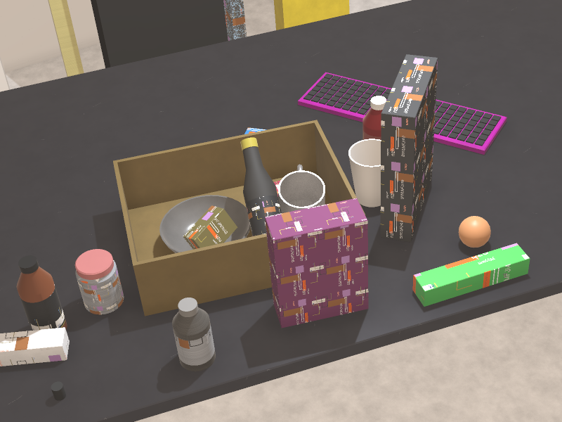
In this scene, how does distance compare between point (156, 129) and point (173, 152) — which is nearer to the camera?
point (173, 152)

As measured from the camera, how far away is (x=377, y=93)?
6.696 feet

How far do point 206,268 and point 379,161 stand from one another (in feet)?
1.412

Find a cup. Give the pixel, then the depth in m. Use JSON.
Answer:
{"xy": [365, 174], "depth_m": 1.712}

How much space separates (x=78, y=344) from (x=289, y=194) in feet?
1.534

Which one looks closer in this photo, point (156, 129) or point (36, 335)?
point (36, 335)

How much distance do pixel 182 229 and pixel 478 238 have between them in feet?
1.786

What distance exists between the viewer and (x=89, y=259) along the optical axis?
1565 millimetres

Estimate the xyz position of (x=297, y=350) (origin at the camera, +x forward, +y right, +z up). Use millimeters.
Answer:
(1511, 27, -228)

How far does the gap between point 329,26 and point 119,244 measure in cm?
88.9

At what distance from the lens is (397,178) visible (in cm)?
160.6

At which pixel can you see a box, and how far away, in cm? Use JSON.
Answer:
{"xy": [211, 228], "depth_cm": 161.0}

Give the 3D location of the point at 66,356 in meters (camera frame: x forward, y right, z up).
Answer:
(1.527, -0.355, -0.240)

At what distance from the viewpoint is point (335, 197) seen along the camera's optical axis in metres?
1.748

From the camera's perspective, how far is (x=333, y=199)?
69.68 inches

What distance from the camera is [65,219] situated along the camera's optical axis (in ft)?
5.931

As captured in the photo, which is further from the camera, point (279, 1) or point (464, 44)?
point (279, 1)

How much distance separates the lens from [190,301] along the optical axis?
1439mm

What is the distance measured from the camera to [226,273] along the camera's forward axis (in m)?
1.579
